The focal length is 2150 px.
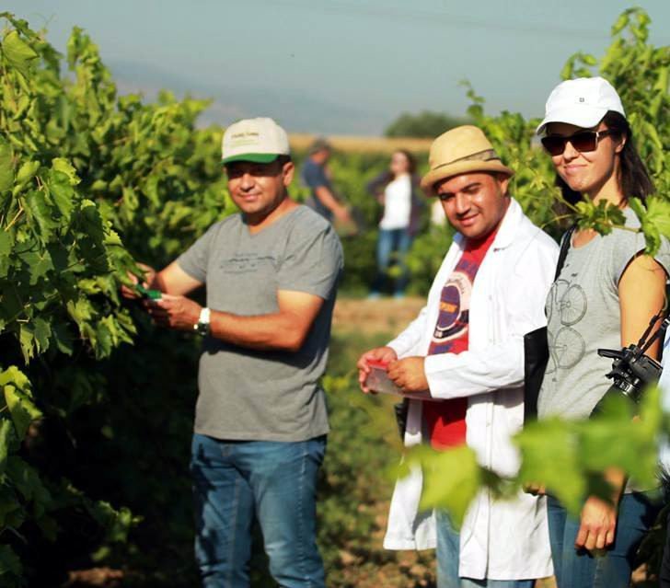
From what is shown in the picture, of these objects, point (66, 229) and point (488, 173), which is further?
point (488, 173)

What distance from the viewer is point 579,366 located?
5267 millimetres

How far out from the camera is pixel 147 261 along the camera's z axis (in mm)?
8329

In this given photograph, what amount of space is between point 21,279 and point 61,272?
0.68 feet

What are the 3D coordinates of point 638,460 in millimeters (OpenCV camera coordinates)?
(225, 124, 1595)

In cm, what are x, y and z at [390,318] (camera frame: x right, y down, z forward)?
(61, 27, 2370)

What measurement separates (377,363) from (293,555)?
698mm

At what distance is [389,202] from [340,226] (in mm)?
1048

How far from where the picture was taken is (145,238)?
821cm

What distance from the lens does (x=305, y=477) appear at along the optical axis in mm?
6728

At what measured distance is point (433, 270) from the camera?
2287cm

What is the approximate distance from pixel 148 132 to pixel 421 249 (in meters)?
15.8

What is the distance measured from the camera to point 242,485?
6.88 m

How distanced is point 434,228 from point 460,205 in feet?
50.8

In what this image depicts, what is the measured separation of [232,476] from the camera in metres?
6.87

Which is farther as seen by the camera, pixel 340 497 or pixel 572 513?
pixel 340 497

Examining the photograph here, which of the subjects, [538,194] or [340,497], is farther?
[340,497]

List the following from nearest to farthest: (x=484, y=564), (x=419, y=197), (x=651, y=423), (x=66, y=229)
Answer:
(x=651, y=423)
(x=66, y=229)
(x=484, y=564)
(x=419, y=197)

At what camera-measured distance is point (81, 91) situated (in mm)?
8486

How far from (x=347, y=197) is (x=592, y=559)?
29088 millimetres

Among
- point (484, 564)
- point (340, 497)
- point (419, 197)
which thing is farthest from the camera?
point (419, 197)

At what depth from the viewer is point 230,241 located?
7.09 m

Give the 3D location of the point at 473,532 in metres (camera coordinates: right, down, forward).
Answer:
(0.38, 0.66, 5.92)
